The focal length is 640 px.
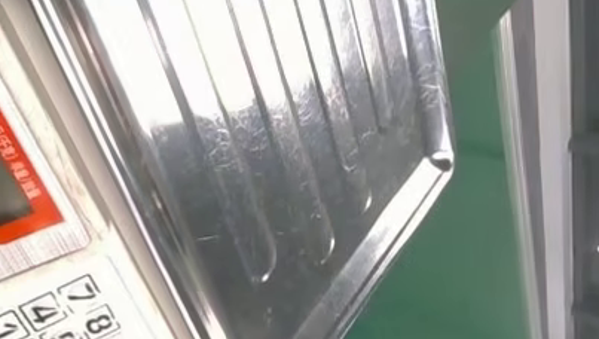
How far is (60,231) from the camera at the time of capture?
21.4 centimetres

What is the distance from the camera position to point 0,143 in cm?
19.2

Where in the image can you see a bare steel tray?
(280, 147)

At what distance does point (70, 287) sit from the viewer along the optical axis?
0.742 feet

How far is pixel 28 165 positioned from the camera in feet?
0.653

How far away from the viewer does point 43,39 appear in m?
0.187

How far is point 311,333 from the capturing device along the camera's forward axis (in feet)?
1.055
